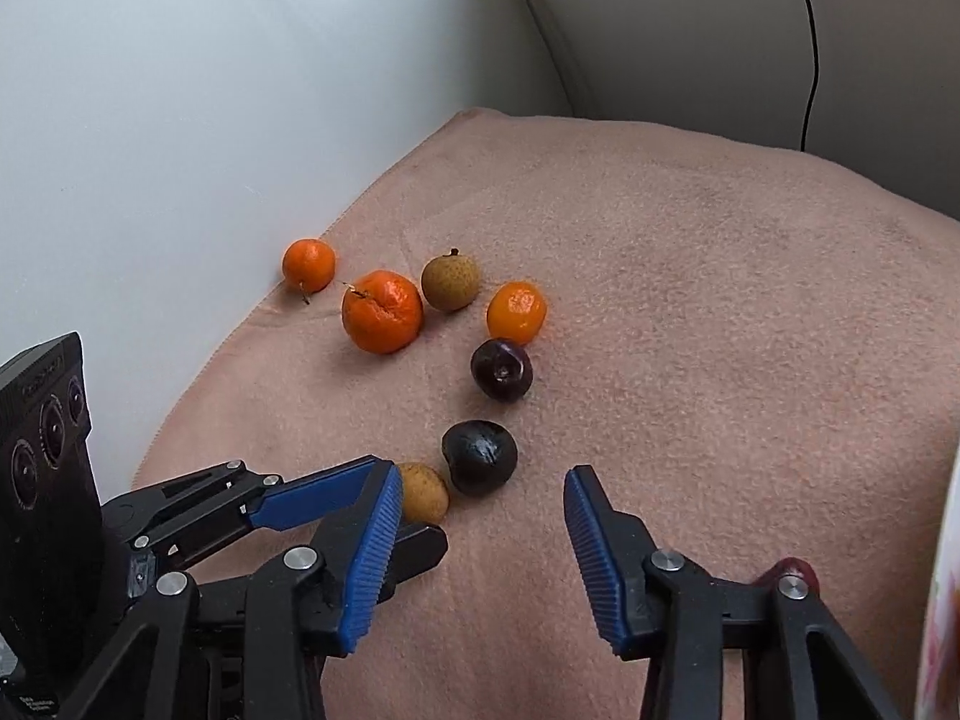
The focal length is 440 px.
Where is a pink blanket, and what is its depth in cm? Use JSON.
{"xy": [764, 344], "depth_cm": 13.8}
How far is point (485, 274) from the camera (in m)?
0.223
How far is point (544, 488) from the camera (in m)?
0.151
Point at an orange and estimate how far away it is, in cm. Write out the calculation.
Location: (381, 311)
Edges: (364, 275), (400, 348)
Size in pixels = sqrt((400 - 364)**2 + (348 - 275)**2) = 81 px
Actual size ~ 4.0 cm
Distance from the camera = focal length * actual size / size in pixels = 440 * 4.0 / 81 = 21.7 cm
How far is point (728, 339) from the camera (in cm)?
14.6
